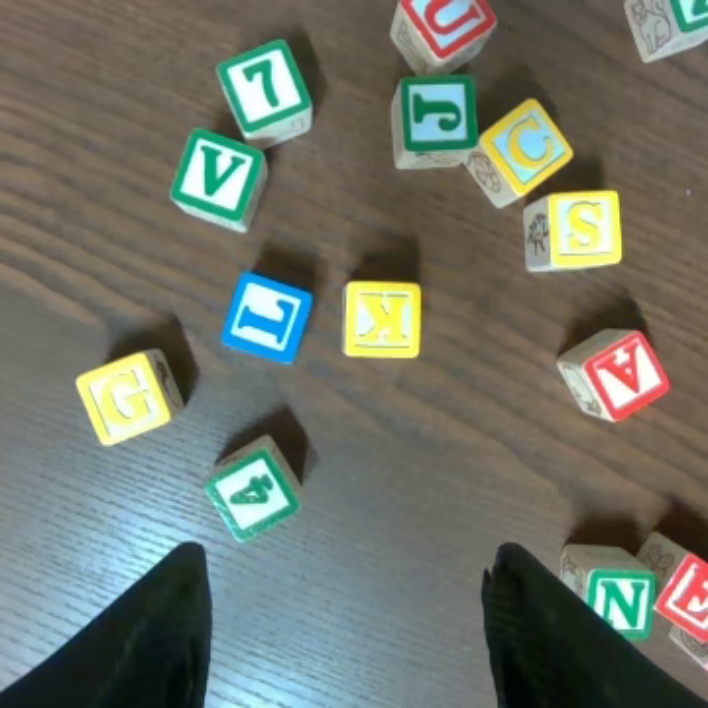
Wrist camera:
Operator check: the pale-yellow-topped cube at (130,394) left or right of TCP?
left
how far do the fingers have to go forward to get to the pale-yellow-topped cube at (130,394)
15.0 centimeters
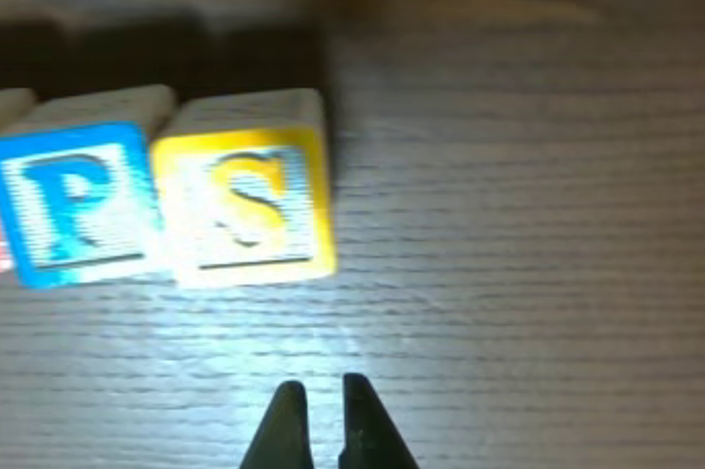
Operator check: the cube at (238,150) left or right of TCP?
left
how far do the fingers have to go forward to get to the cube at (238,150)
3.8 centimeters
